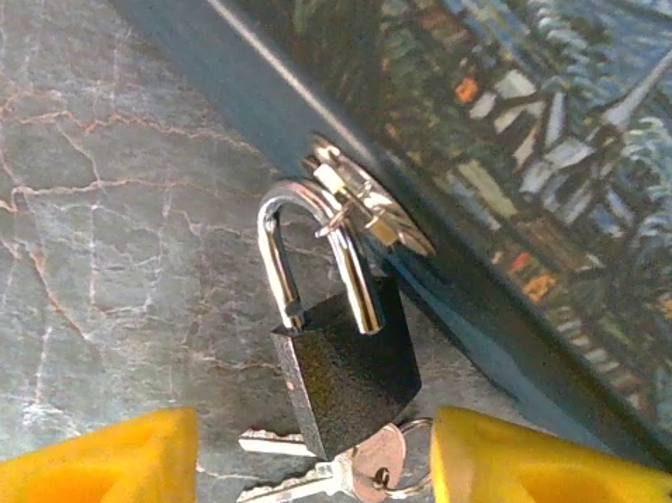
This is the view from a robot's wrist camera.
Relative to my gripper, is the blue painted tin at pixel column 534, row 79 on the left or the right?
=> For the blue painted tin at pixel column 534, row 79, it's right.
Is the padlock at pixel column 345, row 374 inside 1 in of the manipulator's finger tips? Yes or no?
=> yes
